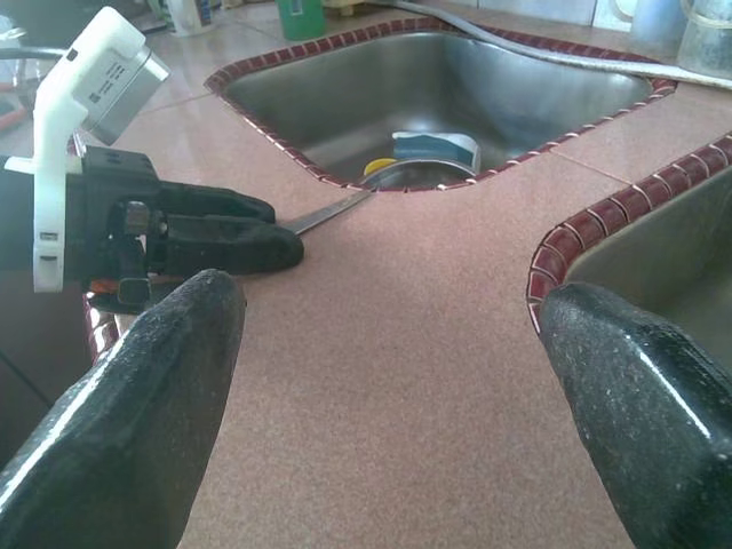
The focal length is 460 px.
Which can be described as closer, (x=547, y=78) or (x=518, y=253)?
(x=518, y=253)

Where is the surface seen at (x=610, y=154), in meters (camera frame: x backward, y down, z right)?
(-0.295, -0.073, 0.158)

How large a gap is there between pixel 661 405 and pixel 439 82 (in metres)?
0.641

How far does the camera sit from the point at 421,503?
5.65 inches

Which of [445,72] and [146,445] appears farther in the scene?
[445,72]

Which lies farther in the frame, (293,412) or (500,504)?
(293,412)

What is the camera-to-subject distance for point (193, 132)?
0.406 meters

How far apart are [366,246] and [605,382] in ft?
0.598

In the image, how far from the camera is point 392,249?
0.800 ft

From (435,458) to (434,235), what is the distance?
0.126 metres

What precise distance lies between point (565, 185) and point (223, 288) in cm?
24.1

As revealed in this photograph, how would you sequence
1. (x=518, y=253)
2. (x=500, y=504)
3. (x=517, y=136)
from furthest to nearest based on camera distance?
(x=517, y=136) → (x=518, y=253) → (x=500, y=504)

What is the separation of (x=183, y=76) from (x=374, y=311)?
1.558ft

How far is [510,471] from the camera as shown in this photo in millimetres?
148

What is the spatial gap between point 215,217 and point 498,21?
1.703ft

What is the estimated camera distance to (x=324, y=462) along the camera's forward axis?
158mm

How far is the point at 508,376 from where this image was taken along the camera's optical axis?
0.175m

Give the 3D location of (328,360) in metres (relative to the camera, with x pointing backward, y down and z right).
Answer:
(-0.192, 0.038, -0.015)

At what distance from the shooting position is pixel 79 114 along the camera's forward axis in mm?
166

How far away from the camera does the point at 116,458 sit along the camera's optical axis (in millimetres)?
53

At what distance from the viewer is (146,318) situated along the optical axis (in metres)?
0.073

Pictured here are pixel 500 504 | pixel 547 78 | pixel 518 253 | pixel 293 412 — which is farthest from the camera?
pixel 547 78

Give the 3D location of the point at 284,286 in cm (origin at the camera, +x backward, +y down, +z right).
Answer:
(-23.1, 0.9, -4.1)
